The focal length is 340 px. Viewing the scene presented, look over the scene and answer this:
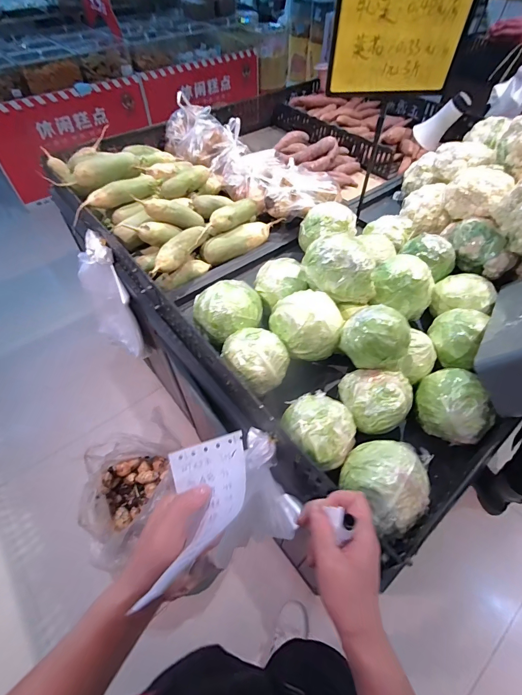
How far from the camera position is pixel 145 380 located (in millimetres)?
1700

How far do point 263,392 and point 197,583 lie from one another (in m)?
0.90

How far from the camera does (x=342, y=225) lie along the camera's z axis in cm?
94.8

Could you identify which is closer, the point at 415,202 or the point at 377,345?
the point at 377,345

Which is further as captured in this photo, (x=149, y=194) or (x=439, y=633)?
(x=439, y=633)

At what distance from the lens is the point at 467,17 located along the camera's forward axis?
70.0 cm

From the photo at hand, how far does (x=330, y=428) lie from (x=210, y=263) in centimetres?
63.6

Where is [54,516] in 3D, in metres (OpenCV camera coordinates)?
(-0.848, 0.693, 1.431)

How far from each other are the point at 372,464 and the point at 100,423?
1421 mm

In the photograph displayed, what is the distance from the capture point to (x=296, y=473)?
631 millimetres

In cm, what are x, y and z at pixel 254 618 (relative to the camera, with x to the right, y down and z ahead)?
(-2.2, 93.6, 118.9)

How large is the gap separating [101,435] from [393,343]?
1445 millimetres

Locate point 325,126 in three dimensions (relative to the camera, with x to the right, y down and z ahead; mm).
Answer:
(280, -959, 1460)

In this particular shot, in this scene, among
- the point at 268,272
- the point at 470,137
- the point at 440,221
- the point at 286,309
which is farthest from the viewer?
the point at 470,137

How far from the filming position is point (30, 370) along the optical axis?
177.2 centimetres

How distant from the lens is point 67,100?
7.232 ft

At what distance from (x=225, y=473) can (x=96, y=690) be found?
0.22 metres

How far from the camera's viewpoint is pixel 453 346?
732 millimetres

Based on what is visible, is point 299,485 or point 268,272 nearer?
point 299,485

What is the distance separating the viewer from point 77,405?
1.63m

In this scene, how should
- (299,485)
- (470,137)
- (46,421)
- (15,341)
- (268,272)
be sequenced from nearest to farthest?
(299,485) → (268,272) → (470,137) → (46,421) → (15,341)

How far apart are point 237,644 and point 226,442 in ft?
3.99

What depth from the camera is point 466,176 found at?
92.4 centimetres
